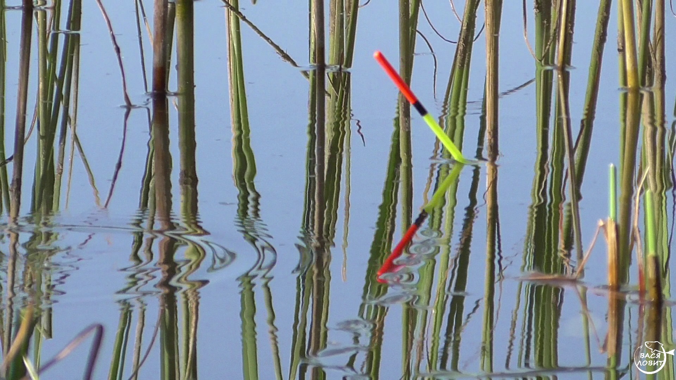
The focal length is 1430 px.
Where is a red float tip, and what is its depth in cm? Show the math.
Location: (395, 77)
Edges: (375, 51), (415, 103)
Size in pixels = √((415 − 375)² + (103 − 51)²) = 66 px
Physical size ≈ 3.7 cm
Depth = focal length × physical size / size in pixels = 1430 × 3.7 / 66 = 80.2 cm
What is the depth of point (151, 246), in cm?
81.2
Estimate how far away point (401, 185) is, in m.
0.920
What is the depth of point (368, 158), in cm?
97.8
